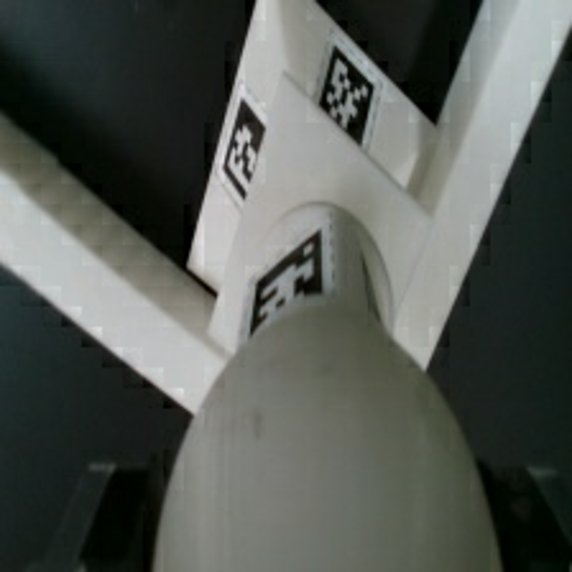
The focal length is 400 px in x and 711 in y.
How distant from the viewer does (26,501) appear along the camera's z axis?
0.229 meters

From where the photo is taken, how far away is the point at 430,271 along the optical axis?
17.0 centimetres

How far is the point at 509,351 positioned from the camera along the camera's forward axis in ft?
0.697

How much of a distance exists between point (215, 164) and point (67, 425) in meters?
0.119

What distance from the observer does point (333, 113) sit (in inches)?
6.54

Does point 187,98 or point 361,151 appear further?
point 187,98

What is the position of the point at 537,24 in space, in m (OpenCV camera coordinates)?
(0.091, -0.053, 0.149)

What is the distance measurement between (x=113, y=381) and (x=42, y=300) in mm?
41

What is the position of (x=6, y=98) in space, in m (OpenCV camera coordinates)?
(-0.130, -0.047, 0.184)

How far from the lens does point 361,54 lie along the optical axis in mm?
174

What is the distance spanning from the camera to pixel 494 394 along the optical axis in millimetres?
218

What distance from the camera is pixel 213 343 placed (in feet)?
0.575

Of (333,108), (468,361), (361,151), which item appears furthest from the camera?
(468,361)

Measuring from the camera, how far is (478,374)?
8.47 inches

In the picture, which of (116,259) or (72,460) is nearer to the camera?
(116,259)

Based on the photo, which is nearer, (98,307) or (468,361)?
(98,307)

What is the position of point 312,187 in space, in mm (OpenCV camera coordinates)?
(7, -17, 131)

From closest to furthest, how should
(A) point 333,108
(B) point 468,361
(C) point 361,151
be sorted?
(C) point 361,151, (A) point 333,108, (B) point 468,361

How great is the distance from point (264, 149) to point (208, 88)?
0.223 feet

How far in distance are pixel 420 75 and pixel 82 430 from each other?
20.1 centimetres

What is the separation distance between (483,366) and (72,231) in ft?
0.660

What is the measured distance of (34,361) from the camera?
21.1 centimetres

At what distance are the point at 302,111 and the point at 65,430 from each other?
174mm
